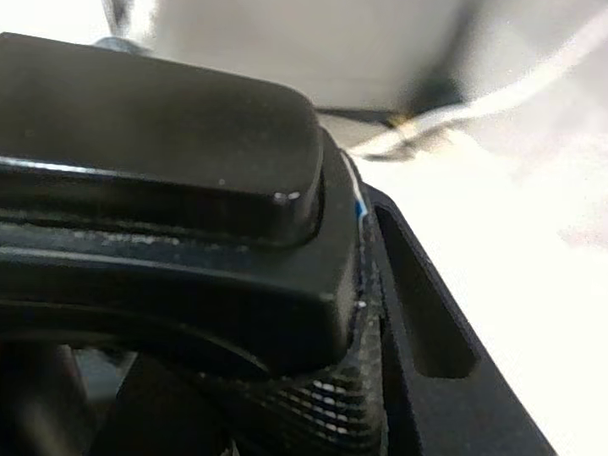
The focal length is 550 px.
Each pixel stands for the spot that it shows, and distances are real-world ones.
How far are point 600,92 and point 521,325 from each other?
227 mm

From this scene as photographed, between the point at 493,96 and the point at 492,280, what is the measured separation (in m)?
0.21

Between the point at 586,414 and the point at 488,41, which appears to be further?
the point at 488,41

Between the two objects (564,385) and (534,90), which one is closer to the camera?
(564,385)

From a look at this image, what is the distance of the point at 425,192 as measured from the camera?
644 mm

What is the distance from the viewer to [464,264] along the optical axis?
571mm

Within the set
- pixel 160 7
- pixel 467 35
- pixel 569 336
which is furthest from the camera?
pixel 467 35

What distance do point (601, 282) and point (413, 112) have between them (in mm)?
296

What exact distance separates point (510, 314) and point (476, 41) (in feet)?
1.00

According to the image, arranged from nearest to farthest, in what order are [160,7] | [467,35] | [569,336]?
[160,7] < [569,336] < [467,35]

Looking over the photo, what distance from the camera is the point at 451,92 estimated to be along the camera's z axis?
2.172ft

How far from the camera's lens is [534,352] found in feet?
1.66

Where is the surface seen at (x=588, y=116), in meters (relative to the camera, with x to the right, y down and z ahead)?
(0.268, -0.106, 0.540)

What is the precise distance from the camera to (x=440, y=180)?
2.178 ft

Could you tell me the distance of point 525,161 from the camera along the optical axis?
598 mm

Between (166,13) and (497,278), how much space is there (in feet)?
1.33

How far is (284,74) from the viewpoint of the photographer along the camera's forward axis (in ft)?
1.88

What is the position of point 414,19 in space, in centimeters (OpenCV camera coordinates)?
(12.1, -22.9, 60.9)

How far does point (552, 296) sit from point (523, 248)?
0.196 ft

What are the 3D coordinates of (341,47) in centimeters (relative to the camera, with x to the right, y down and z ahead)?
(3.9, -19.6, 59.5)

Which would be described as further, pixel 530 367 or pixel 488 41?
pixel 488 41

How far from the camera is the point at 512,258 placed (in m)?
0.59

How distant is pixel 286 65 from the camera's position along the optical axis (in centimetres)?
56.8
